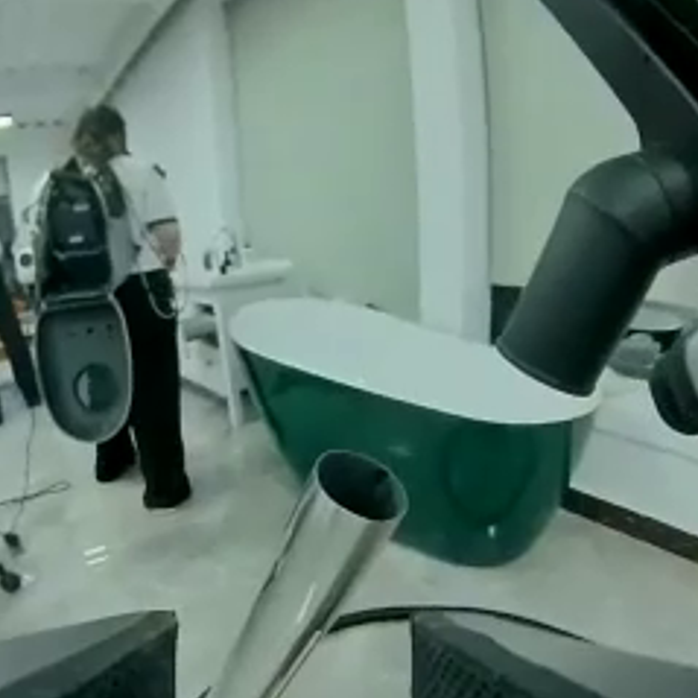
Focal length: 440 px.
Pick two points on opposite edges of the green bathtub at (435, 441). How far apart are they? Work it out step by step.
Real size ≈ 101.2 cm
Opposite edges: (245, 373), (564, 487)
Size in pixels = sqrt((564 - 245)^2 + (487 - 373)^2) = 339 px
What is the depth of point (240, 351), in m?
1.428
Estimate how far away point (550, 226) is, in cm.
136.6
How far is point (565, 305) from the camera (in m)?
0.109
